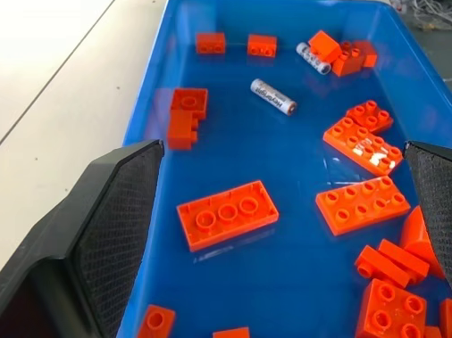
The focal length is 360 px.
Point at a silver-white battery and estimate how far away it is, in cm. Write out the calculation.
Pixel: (264, 90)
Edge pixels: (252, 82), (293, 110)
Span in the image = sqrt((293 - 252)^2 + (110 - 82)^2) = 50 px
Physical span ≈ 4.7 cm
Depth = focal length * physical span / span in the image = 360 * 4.7 / 50 = 33.8 cm
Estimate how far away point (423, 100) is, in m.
0.282
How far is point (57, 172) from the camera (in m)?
0.263
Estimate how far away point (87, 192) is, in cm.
6.8
